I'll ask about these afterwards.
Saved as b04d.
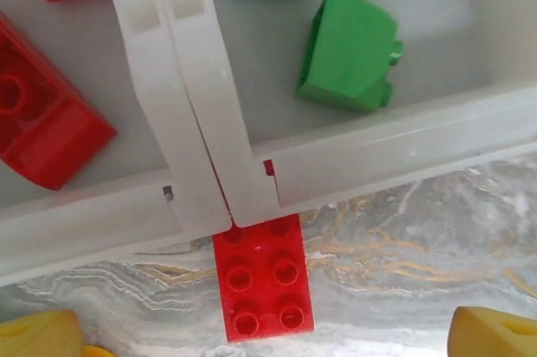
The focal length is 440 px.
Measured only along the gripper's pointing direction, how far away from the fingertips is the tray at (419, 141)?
54 millimetres

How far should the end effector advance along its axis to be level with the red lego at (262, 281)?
53 millimetres

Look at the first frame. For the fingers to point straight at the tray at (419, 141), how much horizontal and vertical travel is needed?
right by 47 millimetres / up by 23 millimetres

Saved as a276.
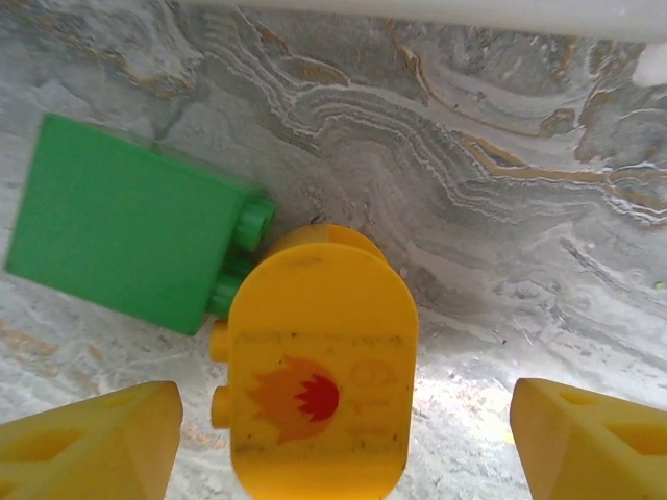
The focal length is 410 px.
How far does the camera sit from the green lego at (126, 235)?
76 millimetres

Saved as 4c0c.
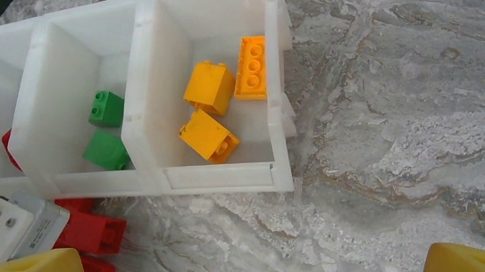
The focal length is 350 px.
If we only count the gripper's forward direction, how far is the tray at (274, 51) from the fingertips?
196 millimetres

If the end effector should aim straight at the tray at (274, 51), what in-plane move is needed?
right by 18 millimetres / up by 14 millimetres

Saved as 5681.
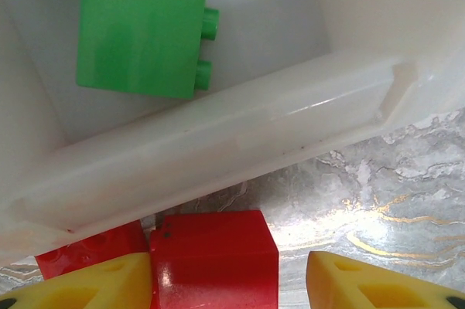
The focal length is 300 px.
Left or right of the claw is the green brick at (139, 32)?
left

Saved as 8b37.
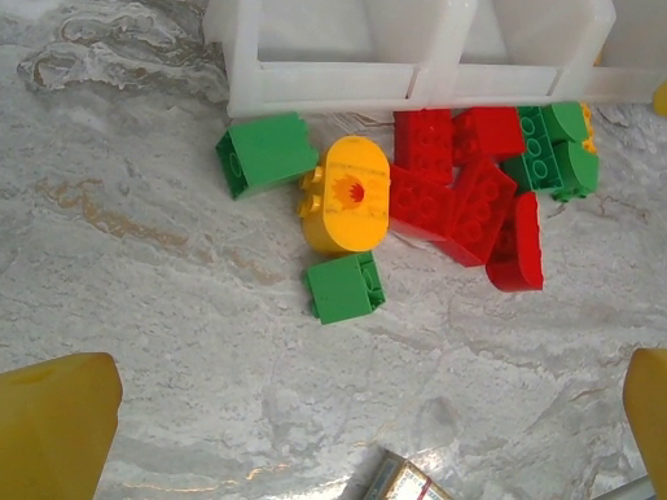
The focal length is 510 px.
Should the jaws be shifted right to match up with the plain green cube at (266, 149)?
no

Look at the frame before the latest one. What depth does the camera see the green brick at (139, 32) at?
76 millimetres

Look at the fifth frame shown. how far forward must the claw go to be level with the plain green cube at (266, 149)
167 millimetres

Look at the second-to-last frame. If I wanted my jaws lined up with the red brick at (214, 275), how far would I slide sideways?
left by 4 millimetres

